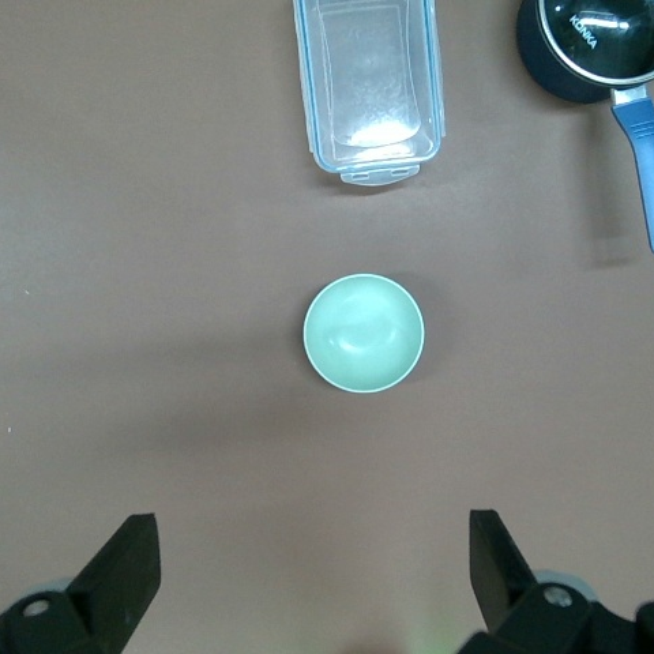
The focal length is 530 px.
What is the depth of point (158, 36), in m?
0.583
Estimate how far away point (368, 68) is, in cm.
54.3
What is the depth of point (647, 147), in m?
0.519
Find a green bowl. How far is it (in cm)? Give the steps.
Pixel: (363, 326)
Edge pixels: (304, 333), (424, 333)
Apparent size = 424 - 304 = 120 px
Physical size ≈ 13.8 cm
Depth = focal length × physical size / apparent size = 530 × 13.8 / 120 = 61.0 cm
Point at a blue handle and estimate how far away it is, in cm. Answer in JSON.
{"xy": [638, 116], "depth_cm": 52.1}
